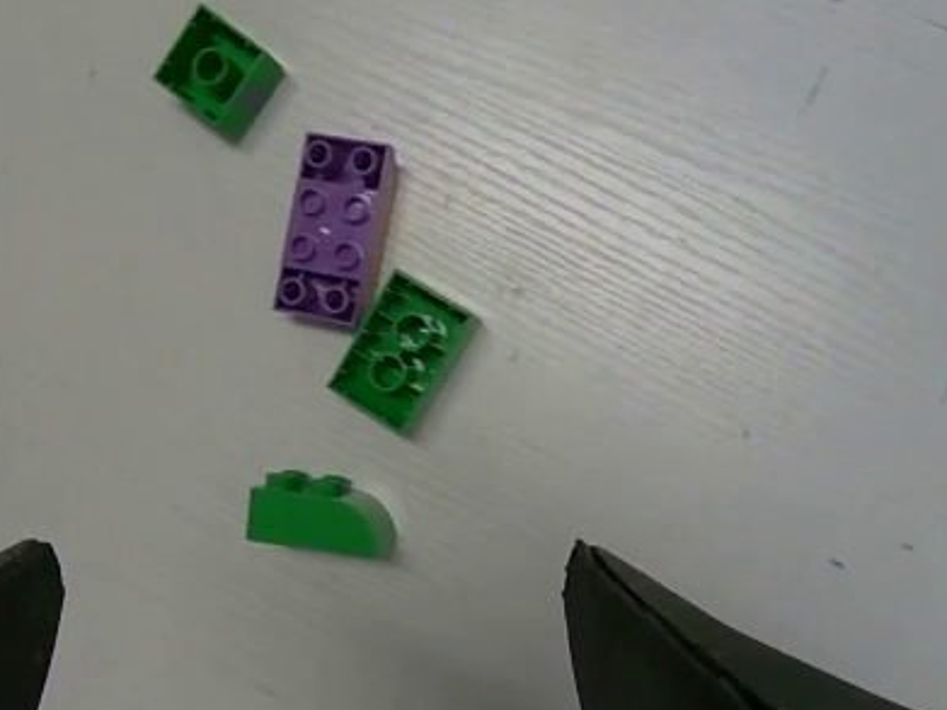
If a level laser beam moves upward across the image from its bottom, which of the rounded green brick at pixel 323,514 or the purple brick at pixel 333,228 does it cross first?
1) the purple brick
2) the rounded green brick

2)

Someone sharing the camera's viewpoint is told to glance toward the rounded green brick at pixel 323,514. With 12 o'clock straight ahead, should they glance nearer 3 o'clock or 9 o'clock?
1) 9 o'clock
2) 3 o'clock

1)

